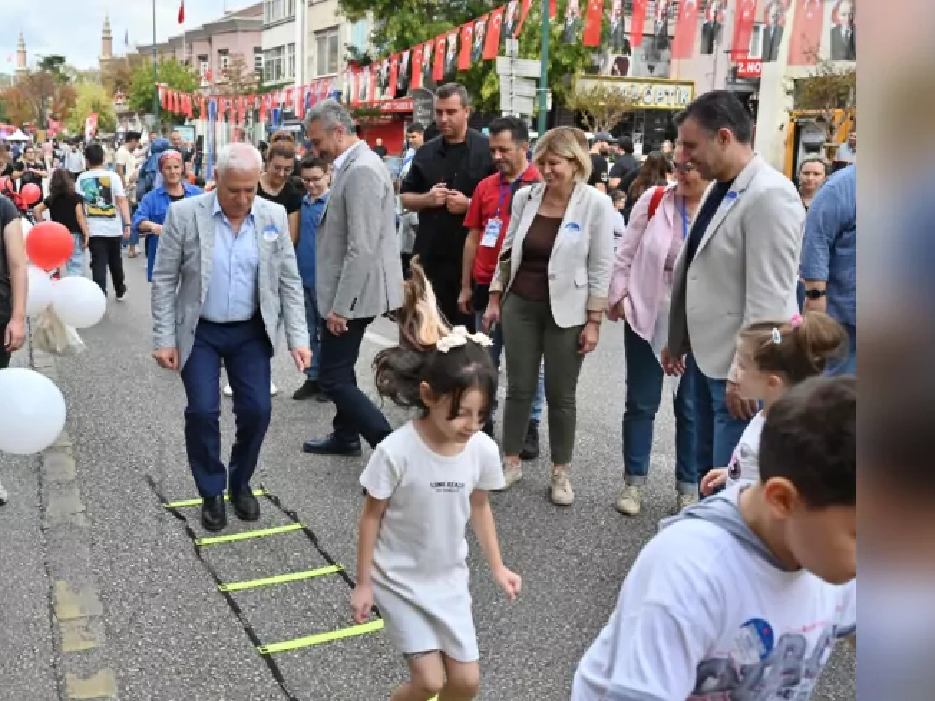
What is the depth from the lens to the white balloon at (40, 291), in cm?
635.2
